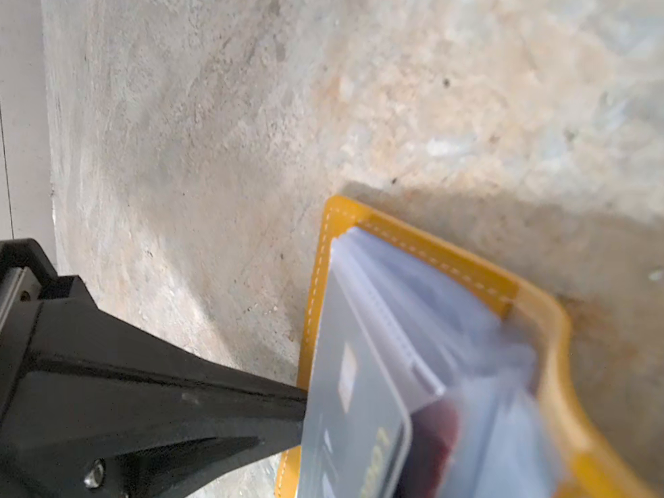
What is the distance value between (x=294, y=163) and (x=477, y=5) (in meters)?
0.063

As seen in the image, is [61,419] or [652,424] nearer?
[652,424]

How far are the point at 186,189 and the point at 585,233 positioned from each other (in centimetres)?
17.2

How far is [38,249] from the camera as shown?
0.143 metres

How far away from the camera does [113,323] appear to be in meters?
0.122

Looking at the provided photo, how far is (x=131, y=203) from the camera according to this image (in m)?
0.285

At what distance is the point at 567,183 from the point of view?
0.085 metres

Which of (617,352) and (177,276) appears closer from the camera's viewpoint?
(617,352)

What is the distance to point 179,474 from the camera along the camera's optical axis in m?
0.129

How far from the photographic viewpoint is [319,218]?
0.448 ft

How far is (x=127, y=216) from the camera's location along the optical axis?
29.3cm

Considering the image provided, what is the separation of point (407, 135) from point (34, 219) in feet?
2.065

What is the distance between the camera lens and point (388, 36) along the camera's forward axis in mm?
117

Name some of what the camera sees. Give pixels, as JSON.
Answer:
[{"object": "red card", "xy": [431, 460]}]

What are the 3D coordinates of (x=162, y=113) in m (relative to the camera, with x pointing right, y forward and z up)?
(-0.086, 0.234, 0.061)

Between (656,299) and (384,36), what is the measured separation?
0.078 metres

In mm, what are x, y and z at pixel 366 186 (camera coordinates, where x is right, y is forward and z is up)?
(8, 122, 13)

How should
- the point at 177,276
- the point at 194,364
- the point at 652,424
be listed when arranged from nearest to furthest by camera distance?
the point at 652,424 → the point at 194,364 → the point at 177,276
